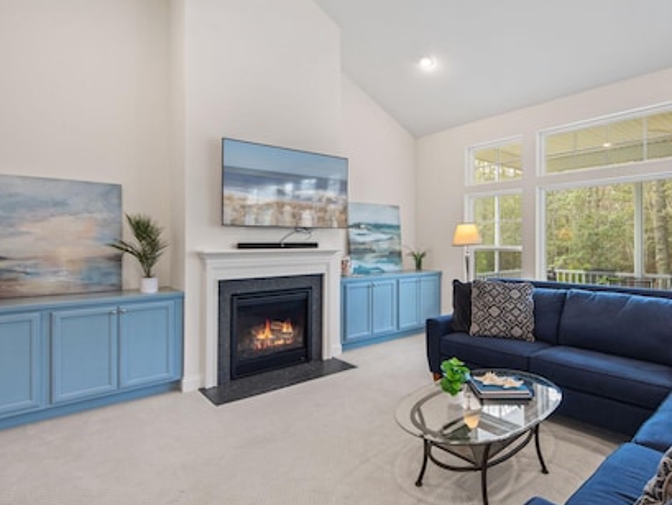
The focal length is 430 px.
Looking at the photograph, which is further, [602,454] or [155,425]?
[155,425]

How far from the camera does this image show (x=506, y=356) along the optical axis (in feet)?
10.0

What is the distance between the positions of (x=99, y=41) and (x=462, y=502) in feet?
14.1

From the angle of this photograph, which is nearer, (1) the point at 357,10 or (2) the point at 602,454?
(2) the point at 602,454

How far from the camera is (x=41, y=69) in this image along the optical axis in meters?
3.52

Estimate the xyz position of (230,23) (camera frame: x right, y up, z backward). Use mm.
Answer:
(-923, 2055, -3820)

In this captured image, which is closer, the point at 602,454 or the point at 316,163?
the point at 602,454

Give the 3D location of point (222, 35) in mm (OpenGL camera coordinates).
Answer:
(-985, 1930, -3788)

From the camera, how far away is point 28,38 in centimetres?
347

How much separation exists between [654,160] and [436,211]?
265 cm

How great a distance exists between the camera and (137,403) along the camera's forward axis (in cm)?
344

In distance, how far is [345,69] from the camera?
5.17 metres

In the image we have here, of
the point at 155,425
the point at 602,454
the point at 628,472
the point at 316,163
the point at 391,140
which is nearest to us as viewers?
the point at 628,472

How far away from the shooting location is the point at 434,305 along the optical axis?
5613mm

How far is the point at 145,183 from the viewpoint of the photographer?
394cm

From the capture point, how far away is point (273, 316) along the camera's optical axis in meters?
4.19

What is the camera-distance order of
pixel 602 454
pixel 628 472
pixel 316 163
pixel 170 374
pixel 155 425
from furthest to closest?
pixel 316 163 → pixel 170 374 → pixel 155 425 → pixel 602 454 → pixel 628 472

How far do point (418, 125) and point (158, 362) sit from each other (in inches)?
169

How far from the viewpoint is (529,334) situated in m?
3.29

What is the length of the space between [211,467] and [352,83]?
4.50 m

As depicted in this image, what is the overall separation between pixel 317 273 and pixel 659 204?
3.39 meters

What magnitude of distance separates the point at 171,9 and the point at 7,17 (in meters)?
1.21

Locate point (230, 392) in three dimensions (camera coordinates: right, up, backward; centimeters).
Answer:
(-83, -113, -361)
